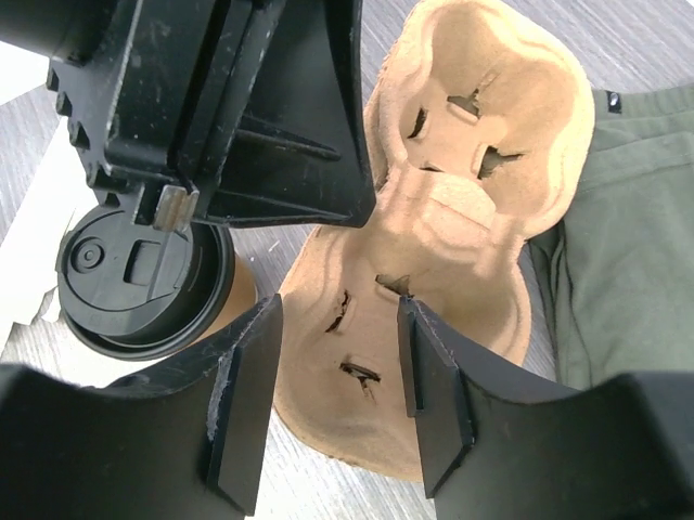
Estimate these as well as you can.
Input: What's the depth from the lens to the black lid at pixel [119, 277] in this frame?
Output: Around 193 mm.
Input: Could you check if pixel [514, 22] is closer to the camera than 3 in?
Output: no
